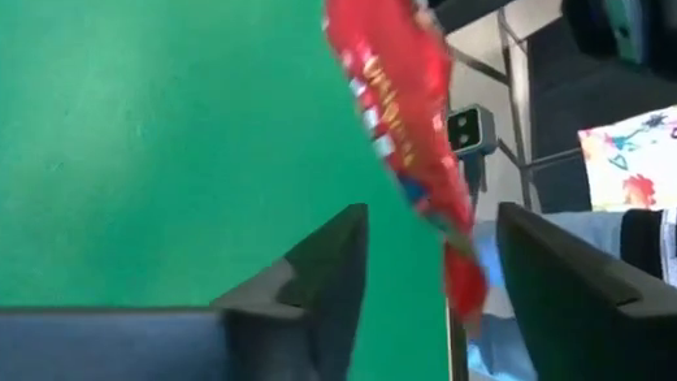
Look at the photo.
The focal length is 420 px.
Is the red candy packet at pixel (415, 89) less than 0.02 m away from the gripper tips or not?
No
